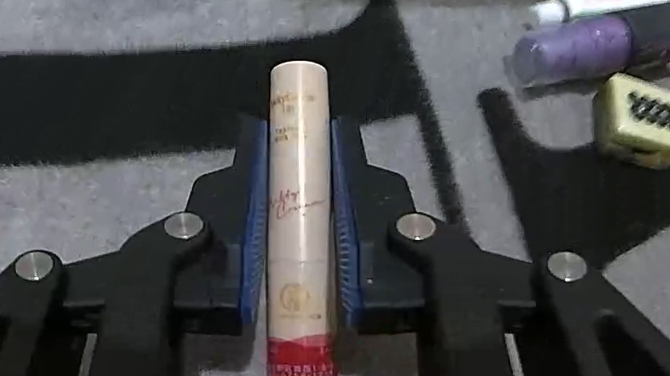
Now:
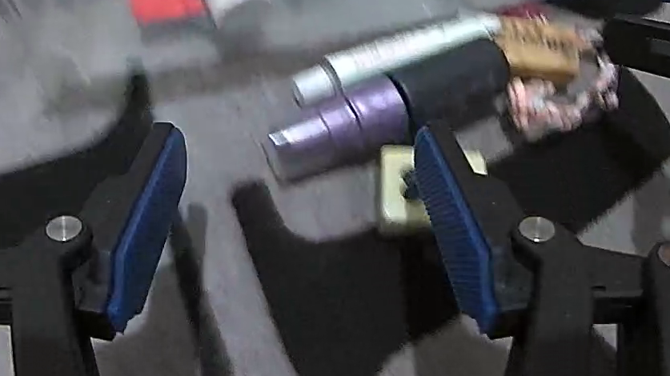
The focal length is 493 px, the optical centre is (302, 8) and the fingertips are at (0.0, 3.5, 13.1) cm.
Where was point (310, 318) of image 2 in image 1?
[549, 220]
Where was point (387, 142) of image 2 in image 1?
[617, 70]
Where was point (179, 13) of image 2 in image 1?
out of view
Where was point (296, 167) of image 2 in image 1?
[540, 81]
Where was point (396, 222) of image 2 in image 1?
[625, 137]
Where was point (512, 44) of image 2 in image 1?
out of view
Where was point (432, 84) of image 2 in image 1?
[645, 31]
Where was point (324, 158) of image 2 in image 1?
[564, 76]
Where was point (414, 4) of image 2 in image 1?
out of view
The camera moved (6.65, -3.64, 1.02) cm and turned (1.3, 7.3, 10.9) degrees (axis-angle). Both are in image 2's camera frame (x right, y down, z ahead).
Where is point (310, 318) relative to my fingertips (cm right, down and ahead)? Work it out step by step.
Same point in image 1: (549, 220)
Lens distortion: too large to triangulate
Depth by eye ≈ 12.3 cm
Right of the camera ≈ 0.2 cm
Down from the camera ≈ 9.0 cm
From the fingertips = (right, down, depth) - fingertips = (0.2, 9.0, 12.3) - (0.0, 3.5, 13.1) = (0.2, 5.5, -0.8) cm
Between the fingers? no
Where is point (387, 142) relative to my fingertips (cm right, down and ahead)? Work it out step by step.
Same point in image 1: (617, 70)
Lens distortion: too large to triangulate
Depth by eye ≈ 15.4 cm
Right of the camera ≈ 2.8 cm
Down from the camera ≈ 4.3 cm
From the fingertips = (right, down, depth) - fingertips = (2.8, 4.3, 15.4) - (0.0, 3.5, 13.1) = (2.8, 0.8, 2.3) cm
Between the fingers? no
